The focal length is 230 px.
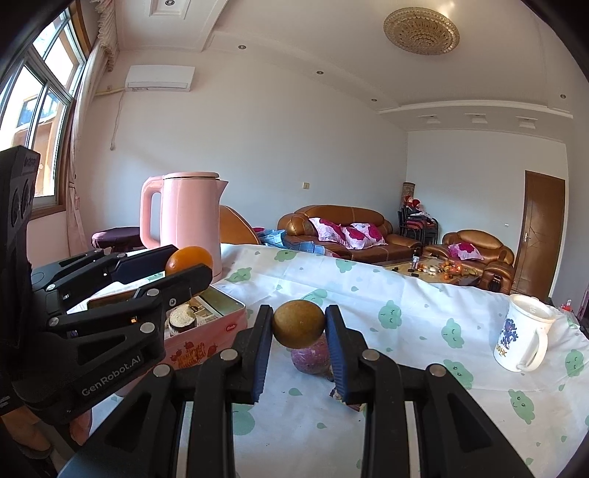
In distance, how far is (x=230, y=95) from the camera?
2.165 meters

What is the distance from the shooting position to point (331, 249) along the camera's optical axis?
2.198 m

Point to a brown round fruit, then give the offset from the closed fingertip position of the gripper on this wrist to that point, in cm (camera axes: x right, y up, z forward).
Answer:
(298,323), offset (-0.1, 0.3, -2.4)

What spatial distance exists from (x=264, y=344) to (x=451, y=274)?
2069 mm

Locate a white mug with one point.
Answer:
[522,332]

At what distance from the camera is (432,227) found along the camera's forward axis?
3590mm

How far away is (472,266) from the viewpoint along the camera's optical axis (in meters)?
2.320

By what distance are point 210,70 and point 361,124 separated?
2570mm

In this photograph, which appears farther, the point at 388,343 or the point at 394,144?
the point at 394,144

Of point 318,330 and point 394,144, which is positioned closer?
point 318,330

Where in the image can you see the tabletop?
(405, 331)

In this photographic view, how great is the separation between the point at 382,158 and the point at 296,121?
6.249ft

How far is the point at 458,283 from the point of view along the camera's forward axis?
1.537 m

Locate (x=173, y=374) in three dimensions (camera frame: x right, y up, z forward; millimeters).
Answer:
(-45, -44, 65)

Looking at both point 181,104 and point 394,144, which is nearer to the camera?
point 181,104

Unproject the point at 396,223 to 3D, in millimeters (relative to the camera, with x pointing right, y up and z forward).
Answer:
(1996, 612, 4232)

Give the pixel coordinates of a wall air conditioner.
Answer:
[159,77]

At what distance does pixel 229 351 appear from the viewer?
0.259 ft

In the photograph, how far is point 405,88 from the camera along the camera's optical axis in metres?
2.483

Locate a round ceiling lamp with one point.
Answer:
[422, 31]

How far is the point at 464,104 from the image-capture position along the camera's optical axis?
218.7 cm

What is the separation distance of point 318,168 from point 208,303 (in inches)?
120.60

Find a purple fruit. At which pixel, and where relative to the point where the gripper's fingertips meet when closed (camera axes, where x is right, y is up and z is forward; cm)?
[311,359], offset (1.3, -7.0, 8.2)
